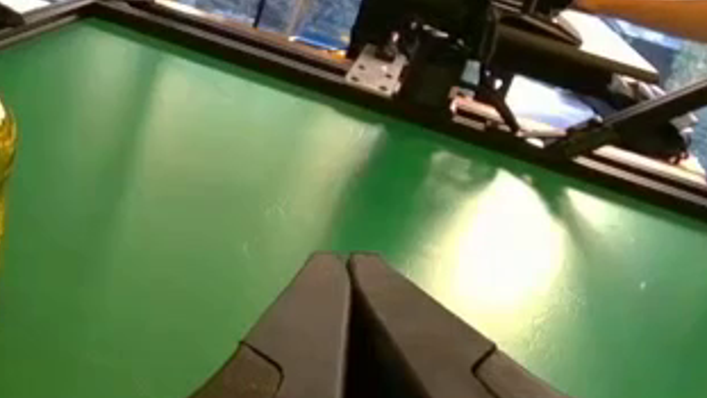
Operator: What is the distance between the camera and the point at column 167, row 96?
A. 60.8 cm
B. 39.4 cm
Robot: A. 60.8 cm
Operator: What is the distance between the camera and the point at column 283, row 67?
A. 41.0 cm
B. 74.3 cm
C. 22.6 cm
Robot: B. 74.3 cm
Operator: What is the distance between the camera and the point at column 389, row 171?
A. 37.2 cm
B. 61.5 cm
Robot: B. 61.5 cm
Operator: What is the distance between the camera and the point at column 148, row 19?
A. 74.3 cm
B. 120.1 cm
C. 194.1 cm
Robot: A. 74.3 cm
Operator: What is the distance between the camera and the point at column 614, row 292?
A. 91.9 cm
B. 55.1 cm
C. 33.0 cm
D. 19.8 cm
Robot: B. 55.1 cm
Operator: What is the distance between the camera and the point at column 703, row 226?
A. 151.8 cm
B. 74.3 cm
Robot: B. 74.3 cm
